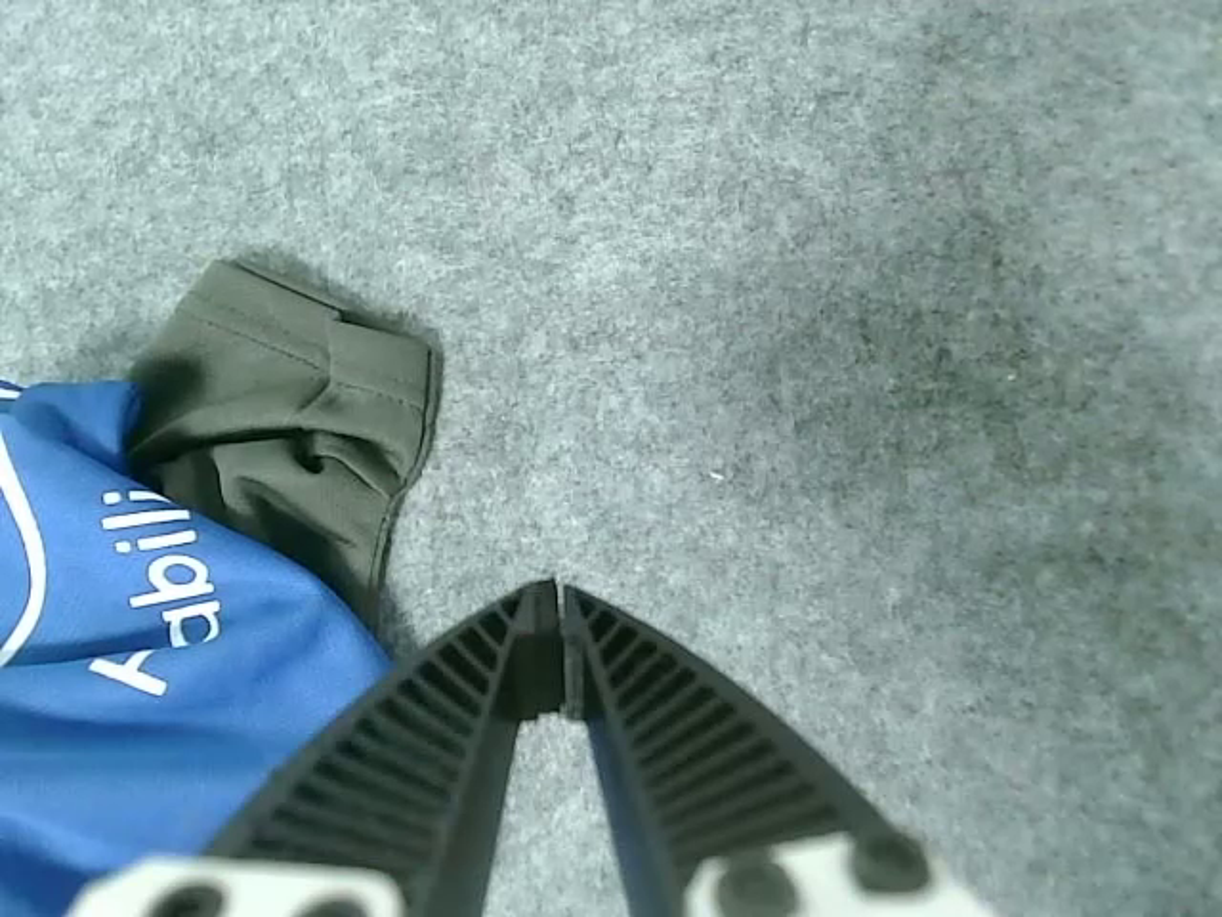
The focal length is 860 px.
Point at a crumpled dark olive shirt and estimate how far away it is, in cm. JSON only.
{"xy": [287, 409], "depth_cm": 22.5}
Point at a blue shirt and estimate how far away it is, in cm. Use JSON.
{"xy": [134, 726], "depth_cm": 20.1}
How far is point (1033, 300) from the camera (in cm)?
20.8
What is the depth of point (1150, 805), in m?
0.198
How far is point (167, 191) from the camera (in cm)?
25.6
